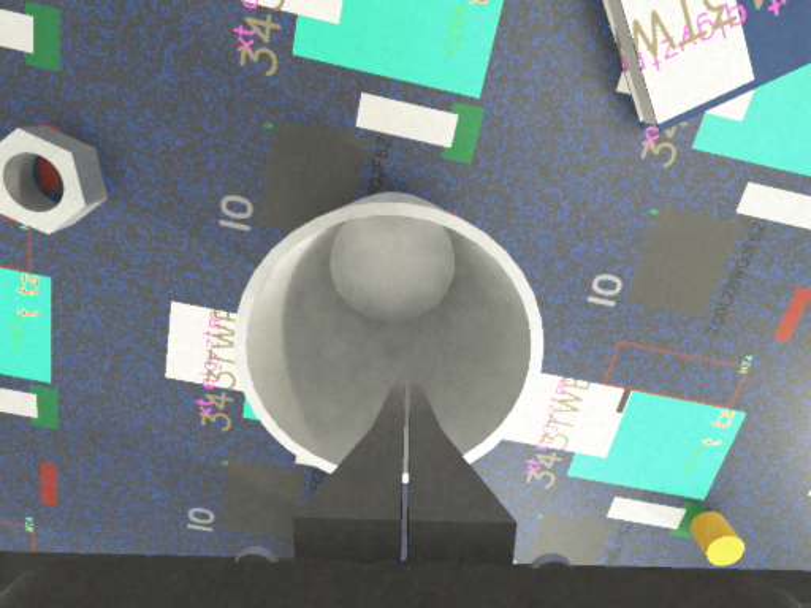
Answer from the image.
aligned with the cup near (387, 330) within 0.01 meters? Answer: No
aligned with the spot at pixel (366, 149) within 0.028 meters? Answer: No
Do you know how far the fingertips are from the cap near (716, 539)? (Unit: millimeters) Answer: The fingertips are 211 millimeters from the cap near (716, 539).
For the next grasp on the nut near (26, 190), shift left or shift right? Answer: Looks like left.
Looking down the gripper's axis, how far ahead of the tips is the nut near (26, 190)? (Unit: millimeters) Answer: 93 millimeters forward.
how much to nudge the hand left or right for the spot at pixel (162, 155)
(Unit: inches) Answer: Close to 3.7 inches left.
